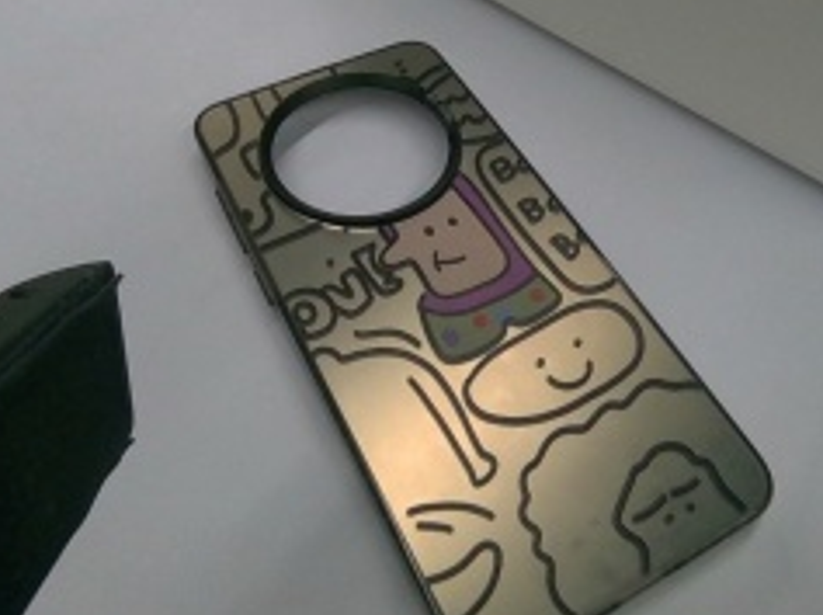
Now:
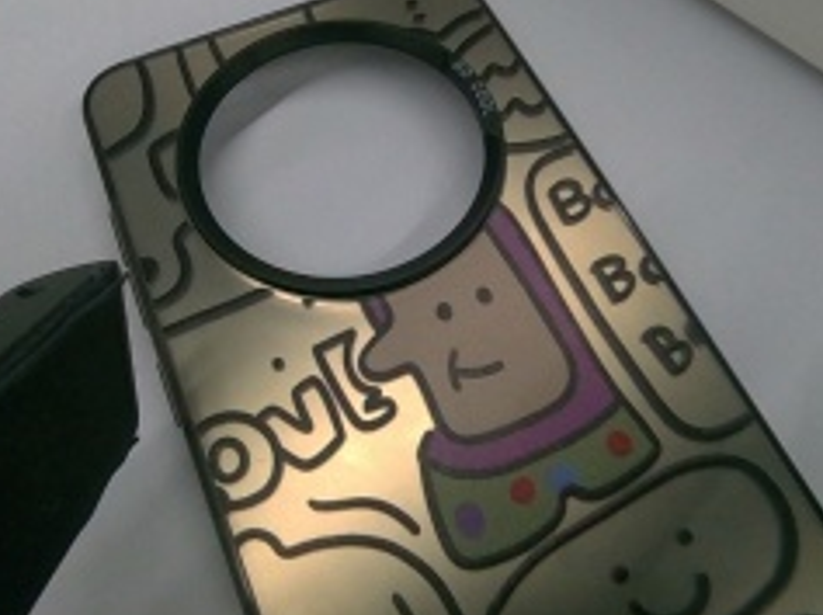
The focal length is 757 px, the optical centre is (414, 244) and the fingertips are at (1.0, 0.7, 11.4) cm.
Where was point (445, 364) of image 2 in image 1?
[431, 258]
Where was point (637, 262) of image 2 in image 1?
[545, 201]
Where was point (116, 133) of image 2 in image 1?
[218, 143]
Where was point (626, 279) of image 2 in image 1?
[539, 210]
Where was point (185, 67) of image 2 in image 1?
[258, 104]
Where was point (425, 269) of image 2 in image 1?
[416, 208]
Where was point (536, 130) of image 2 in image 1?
[480, 131]
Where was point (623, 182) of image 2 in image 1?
[538, 164]
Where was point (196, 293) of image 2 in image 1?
[276, 228]
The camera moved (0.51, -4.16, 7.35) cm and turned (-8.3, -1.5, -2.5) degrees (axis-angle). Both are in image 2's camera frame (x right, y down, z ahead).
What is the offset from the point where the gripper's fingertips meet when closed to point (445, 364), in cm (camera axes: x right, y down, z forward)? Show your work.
Match in image 1: (431, 258)
Lens distortion: small
Corrected for the turn = (431, 258) rotated by (8.3, 1.5, 2.5) degrees = (453, 149)
Parallax in y = 149 - 364 = -215 px
Pixels from centre = 149 - 244 = -95 px
Depth = (focal length · move down - pixels from centre · move ahead) / parallax = (757 · (-4.16) - (-95) · 7.35) / (-215) = (-3149.12 - (-698.25)) / (-215) = -2450.87 / (-215) = 11.4 cm
Right of the camera = (x - centre x) · depth / focal length = (445 - 414) · 11.4 / 757 = 0.5 cm
Down from the camera = (y - centre y) · depth / focal length = (364 - 244) · 11.4 / 757 = 1.8 cm
From the fingertips = (right, down, depth) - fingertips = (0.5, 1.8, 11.4) - (1.0, 0.7, 11.4) = (-0.5, 1.1, 0.0) cm
Would the fingertips close on that exact spot? maybe
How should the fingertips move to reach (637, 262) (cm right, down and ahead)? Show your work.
Match in image 1: (545, 201)
Lens distortion: small
Corrected for the turn = (545, 201) rotated by (8.3, 1.5, 2.5) degrees = (572, 95)
Parallax in y = 95 - 262 = -167 px
Pixels from centre = 95 - 244 = -149 px
Depth = (focal length · move down - pixels from centre · move ahead) / parallax = (757 · (-4.16) - (-149) · 7.35) / (-167) = (-3149.12 - (-1095.15)) / (-167) = -2053.97 / (-167) = 12.3 cm
Right of the camera = (x - centre x) · depth / focal length = (637 - 414) · 12.3 / 757 = 3.6 cm
Down from the camera = (y - centre y) · depth / focal length = (262 - 244) · 12.3 / 757 = 0.3 cm
From the fingertips = (right, down, depth) - fingertips = (3.6, 0.3, 12.3) - (1.0, 0.7, 11.4) = (2.6, -0.4, 0.9) cm
Would the fingertips close on that exact spot? maybe
